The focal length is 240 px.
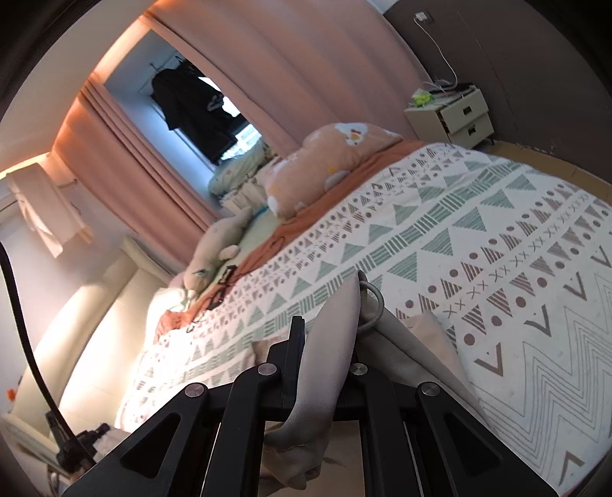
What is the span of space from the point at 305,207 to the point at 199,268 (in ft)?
2.364

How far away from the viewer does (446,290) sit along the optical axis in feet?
1.096

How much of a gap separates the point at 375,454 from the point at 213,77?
177.7cm

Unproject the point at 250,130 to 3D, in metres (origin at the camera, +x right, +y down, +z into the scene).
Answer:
(-0.622, -1.394, 2.171)

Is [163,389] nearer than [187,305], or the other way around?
[163,389]

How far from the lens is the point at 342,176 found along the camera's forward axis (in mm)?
954

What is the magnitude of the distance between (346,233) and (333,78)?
48.16 inches

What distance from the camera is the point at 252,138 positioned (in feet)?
6.984

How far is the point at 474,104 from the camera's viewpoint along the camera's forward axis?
0.904 m

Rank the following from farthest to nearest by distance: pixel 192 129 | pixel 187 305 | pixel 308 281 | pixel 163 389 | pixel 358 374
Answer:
pixel 192 129 → pixel 187 305 → pixel 163 389 → pixel 308 281 → pixel 358 374

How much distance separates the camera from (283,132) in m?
1.370

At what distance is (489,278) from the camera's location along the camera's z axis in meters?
0.282

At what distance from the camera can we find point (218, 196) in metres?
1.814

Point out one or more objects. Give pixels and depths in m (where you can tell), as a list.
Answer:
- beige garment [329, 344]
- bedside cabinet [451, 119]: 0.974 m

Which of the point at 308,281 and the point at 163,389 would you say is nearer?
the point at 308,281

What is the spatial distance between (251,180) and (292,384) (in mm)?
1741

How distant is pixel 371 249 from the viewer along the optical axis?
1.784 feet

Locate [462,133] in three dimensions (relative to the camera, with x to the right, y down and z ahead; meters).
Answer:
(0.916, -0.769, 1.041)
